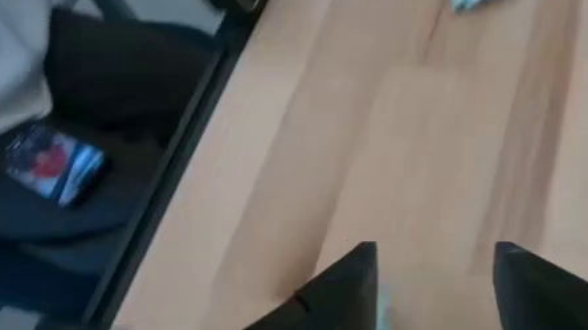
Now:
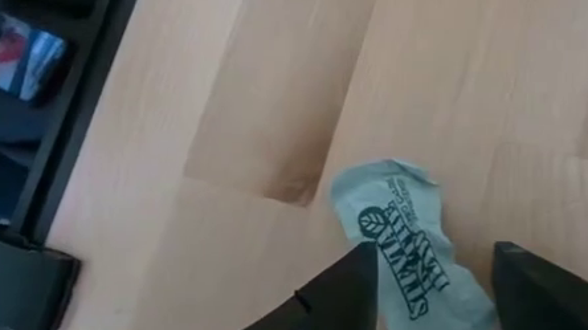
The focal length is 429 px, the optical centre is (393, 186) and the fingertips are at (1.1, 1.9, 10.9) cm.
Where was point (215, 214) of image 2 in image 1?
[235, 311]
